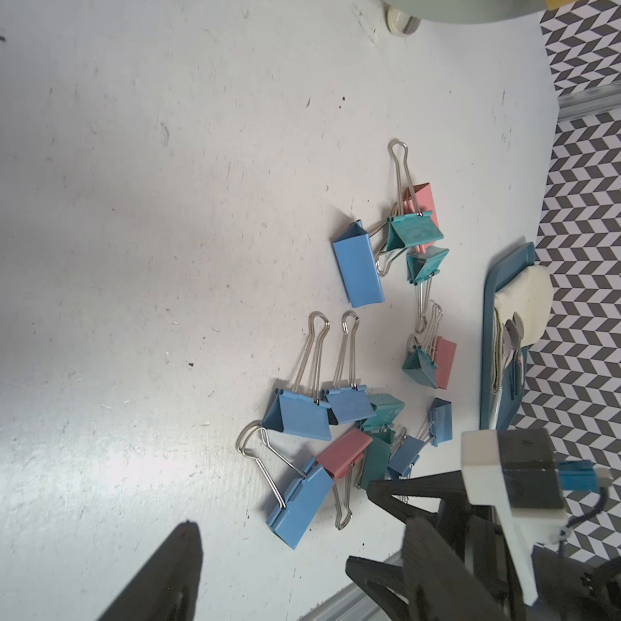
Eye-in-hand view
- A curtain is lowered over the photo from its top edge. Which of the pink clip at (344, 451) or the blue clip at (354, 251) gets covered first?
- The blue clip.
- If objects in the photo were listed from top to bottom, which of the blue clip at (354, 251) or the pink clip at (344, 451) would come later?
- The pink clip.
